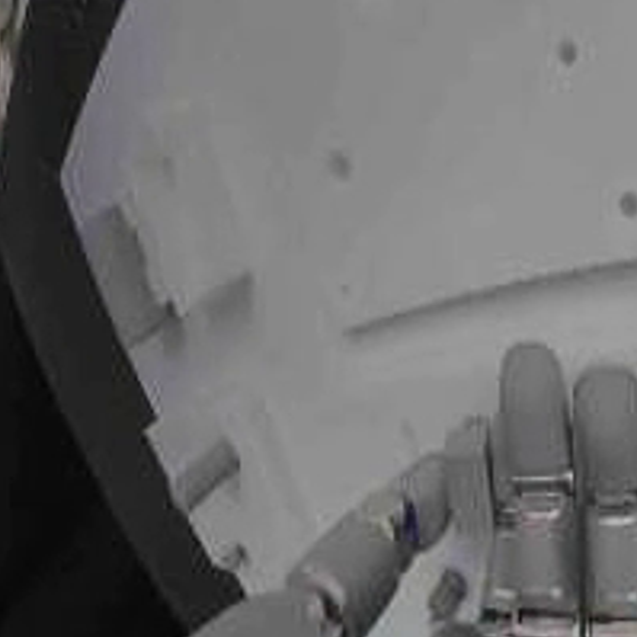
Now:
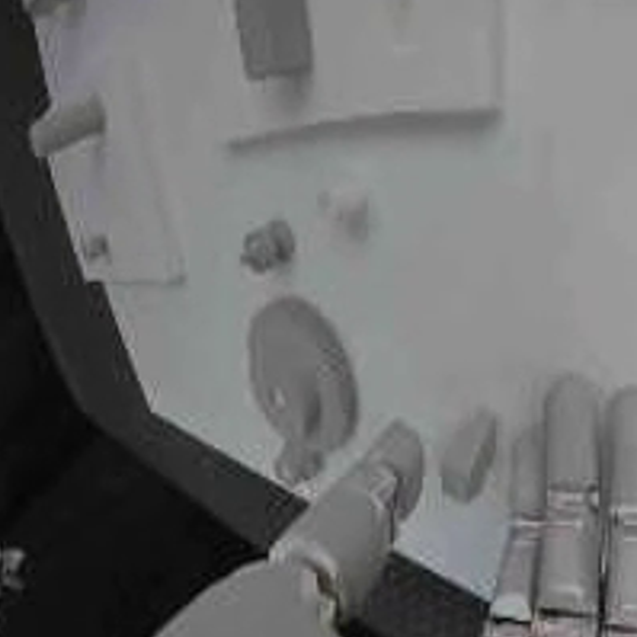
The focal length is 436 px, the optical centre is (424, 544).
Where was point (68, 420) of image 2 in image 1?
[161, 626]
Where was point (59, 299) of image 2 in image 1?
[168, 559]
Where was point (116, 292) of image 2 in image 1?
[249, 579]
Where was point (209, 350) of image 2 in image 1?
out of view
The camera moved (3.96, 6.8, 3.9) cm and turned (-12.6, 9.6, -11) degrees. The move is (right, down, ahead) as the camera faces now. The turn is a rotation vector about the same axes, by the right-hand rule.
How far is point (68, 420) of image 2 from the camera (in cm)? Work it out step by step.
In image 1: (161, 626)
Lens distortion: too large to triangulate
Depth by eye ≈ 100.9 cm
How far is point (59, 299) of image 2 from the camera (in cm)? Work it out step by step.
In image 1: (168, 559)
Lens distortion: too large to triangulate
Depth by eye ≈ 33.2 cm
